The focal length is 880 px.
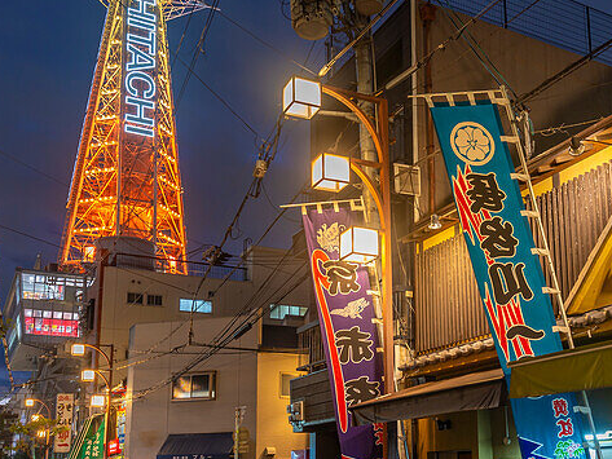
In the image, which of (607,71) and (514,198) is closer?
(514,198)

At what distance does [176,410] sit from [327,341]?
31115 millimetres

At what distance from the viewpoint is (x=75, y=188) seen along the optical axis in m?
72.2

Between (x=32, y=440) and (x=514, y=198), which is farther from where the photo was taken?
(x=32, y=440)

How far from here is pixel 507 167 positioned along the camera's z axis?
1118 centimetres

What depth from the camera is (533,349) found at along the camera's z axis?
409 inches

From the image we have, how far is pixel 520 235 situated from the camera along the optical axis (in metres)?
10.9

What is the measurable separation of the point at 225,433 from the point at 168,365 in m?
5.05

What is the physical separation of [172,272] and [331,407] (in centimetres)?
4644

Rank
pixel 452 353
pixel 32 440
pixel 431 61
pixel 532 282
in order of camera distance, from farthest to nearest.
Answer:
pixel 32 440 → pixel 431 61 → pixel 452 353 → pixel 532 282

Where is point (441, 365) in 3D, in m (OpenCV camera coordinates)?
(2.20, 2.17, 14.24)

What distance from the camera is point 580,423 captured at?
1010 centimetres

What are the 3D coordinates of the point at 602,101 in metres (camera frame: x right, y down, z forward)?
(7.05, -3.04, 20.21)

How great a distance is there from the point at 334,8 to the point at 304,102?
4.41m

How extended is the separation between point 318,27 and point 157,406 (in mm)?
30232

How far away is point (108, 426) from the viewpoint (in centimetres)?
4493

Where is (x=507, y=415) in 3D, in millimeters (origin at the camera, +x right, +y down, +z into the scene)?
(2964, 2712, 12922)

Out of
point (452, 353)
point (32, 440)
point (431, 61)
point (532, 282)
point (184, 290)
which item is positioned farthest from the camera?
point (32, 440)

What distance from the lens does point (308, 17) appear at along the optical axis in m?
17.8

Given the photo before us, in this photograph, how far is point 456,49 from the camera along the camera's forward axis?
17859 mm

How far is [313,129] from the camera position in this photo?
23.4 meters

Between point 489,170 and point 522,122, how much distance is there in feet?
10.0

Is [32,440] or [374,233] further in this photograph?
[32,440]
